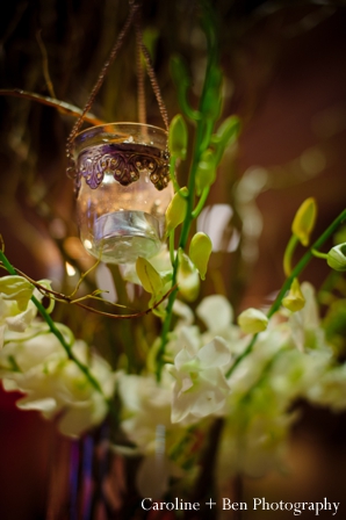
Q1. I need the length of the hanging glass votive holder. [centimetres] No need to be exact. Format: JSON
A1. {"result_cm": 9}

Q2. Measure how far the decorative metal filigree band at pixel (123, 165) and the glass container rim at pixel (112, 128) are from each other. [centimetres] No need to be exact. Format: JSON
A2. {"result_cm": 3}

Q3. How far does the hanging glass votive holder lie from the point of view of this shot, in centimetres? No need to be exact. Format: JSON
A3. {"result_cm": 48}

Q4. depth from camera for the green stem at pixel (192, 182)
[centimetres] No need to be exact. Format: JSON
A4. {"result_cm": 49}

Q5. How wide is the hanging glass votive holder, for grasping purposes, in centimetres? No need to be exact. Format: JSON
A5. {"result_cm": 6}

